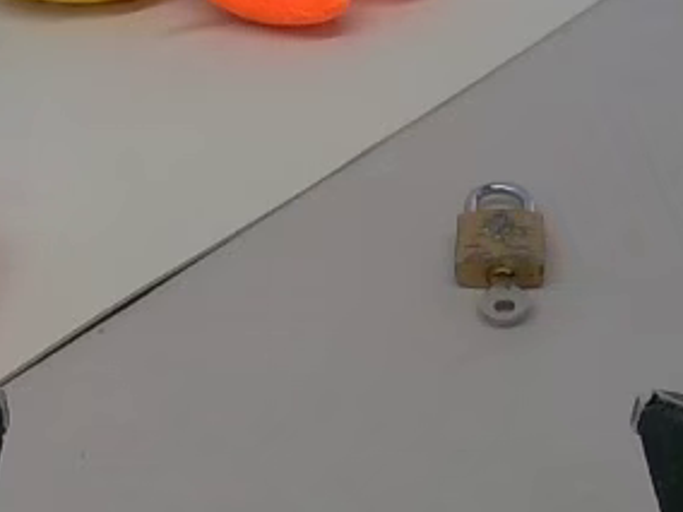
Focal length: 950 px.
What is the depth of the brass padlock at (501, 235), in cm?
25.4
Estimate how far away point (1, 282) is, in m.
0.29
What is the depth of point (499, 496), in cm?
21.0
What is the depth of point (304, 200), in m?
0.30
